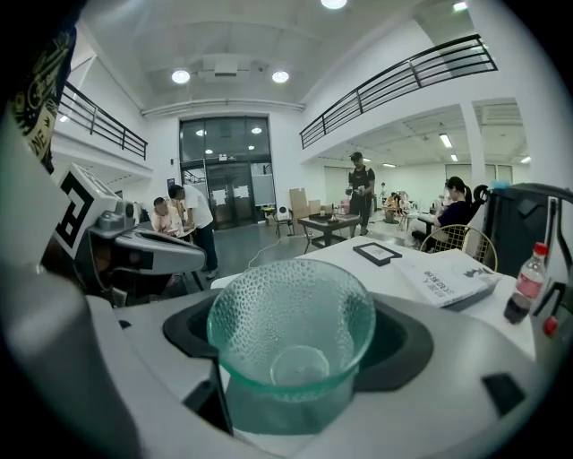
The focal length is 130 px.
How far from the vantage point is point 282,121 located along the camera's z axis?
15.603 feet

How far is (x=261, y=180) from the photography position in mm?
5229

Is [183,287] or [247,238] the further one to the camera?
[247,238]

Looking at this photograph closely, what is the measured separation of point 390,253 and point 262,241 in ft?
9.695

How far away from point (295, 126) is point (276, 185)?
2.682 m

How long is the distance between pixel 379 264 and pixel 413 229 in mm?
1556

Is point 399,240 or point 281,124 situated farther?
point 281,124

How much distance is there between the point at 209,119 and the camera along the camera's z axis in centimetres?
396.7

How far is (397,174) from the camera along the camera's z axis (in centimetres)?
479.6

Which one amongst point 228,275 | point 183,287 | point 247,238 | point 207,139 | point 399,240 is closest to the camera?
point 183,287

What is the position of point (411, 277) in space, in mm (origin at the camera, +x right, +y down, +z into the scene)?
(260, 113, 229)

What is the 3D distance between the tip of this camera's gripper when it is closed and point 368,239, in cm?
60.7

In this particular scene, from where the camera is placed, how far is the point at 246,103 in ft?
12.989

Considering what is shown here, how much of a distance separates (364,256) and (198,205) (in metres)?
1.919

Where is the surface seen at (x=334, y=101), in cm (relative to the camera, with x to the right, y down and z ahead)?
(127.6, -374.6, 315.5)

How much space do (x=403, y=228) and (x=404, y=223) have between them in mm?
483

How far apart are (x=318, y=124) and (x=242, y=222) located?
14.861 ft

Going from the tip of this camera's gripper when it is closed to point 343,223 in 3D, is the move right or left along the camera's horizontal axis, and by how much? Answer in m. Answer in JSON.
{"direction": "right", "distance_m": 0.564}

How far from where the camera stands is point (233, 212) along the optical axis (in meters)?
4.982

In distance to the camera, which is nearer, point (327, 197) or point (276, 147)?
point (276, 147)

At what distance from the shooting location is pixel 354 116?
2.736 metres

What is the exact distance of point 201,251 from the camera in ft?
0.479

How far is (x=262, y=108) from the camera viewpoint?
14.213 feet

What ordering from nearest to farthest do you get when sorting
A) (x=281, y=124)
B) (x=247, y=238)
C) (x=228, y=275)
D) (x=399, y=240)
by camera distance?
(x=228, y=275) → (x=399, y=240) → (x=247, y=238) → (x=281, y=124)

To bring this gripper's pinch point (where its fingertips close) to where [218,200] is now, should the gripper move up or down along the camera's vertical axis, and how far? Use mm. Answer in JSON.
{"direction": "up", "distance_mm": 1004}

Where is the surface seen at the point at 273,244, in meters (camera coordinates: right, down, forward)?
(-0.409, 0.411, 2.944)

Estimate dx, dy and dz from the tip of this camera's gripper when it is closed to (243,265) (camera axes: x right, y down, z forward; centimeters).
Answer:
(-76.9, 59.6, 196.4)
